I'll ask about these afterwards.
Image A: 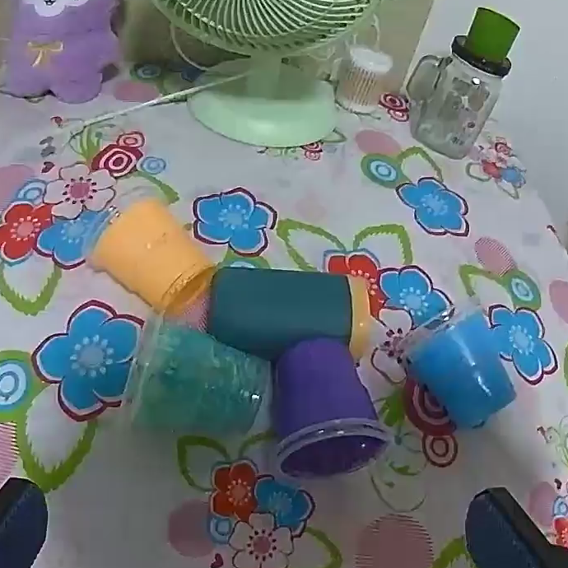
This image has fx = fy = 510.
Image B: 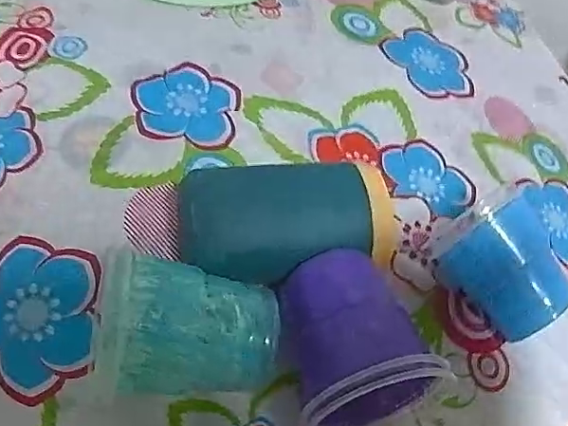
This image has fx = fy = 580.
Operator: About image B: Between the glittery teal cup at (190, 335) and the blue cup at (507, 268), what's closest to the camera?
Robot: glittery teal cup
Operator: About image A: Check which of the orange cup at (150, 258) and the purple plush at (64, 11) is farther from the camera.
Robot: purple plush
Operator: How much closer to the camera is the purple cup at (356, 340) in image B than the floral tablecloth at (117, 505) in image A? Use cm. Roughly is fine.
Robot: 5
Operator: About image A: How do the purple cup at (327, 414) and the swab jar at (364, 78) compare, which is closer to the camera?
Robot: purple cup
